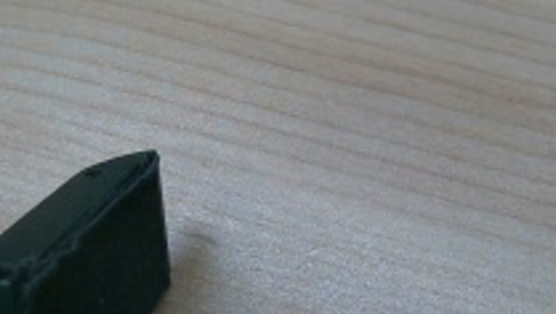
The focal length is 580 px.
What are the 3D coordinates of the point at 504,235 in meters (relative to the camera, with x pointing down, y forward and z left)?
(0.014, 0.101, -0.041)

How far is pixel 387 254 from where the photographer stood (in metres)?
0.102

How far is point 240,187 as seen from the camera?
0.112m

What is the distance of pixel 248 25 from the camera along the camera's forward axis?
0.128m

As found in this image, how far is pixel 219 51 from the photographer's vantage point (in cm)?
12.6

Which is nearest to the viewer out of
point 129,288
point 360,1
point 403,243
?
point 129,288

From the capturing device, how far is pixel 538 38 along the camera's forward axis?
11.7cm

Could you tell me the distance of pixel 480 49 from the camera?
0.386ft

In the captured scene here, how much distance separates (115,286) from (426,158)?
0.061 m

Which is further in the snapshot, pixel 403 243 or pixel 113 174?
pixel 403 243

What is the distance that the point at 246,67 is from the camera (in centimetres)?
12.3

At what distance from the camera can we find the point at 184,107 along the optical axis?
12.1cm

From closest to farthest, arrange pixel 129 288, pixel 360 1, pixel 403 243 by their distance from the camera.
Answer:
1. pixel 129 288
2. pixel 403 243
3. pixel 360 1

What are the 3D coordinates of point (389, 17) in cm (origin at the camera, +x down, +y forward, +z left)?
(-3.1, 12.4, -2.5)

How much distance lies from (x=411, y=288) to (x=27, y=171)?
77 millimetres

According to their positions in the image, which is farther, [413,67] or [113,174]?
[413,67]

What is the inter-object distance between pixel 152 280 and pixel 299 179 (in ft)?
0.115

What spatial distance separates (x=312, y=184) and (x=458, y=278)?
0.032 metres

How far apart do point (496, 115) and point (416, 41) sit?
0.024 metres

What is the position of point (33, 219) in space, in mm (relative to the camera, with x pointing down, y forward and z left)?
(7, 71, 27)

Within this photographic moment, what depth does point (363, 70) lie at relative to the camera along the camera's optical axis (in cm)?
11.9

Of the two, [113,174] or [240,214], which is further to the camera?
[240,214]
